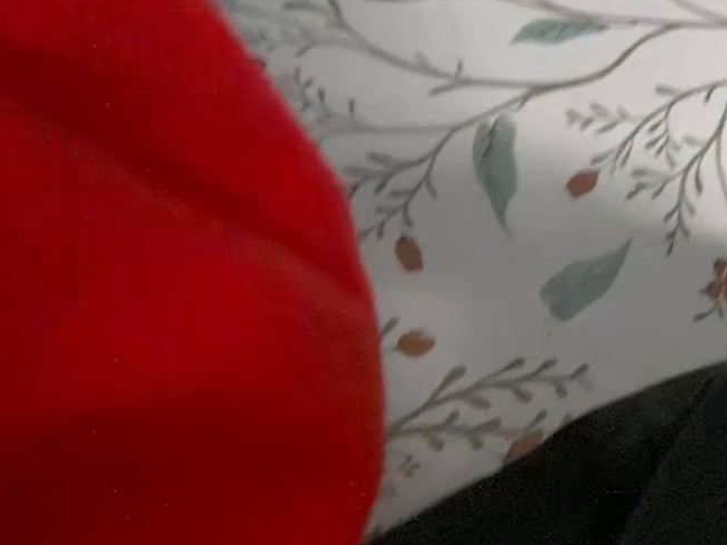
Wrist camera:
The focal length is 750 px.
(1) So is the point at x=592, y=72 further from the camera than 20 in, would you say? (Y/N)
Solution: N.
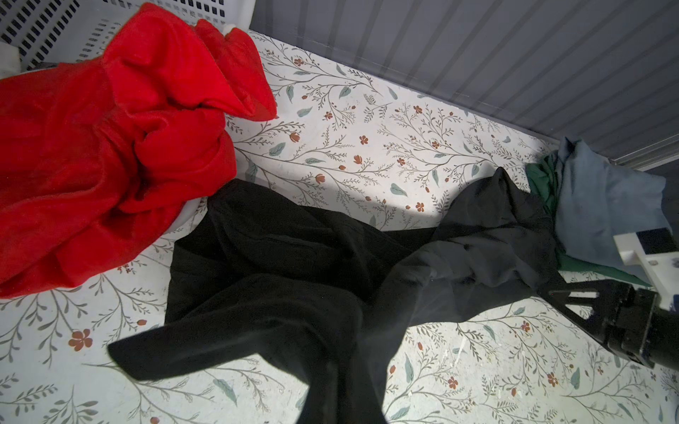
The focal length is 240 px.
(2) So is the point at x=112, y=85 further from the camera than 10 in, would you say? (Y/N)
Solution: N.
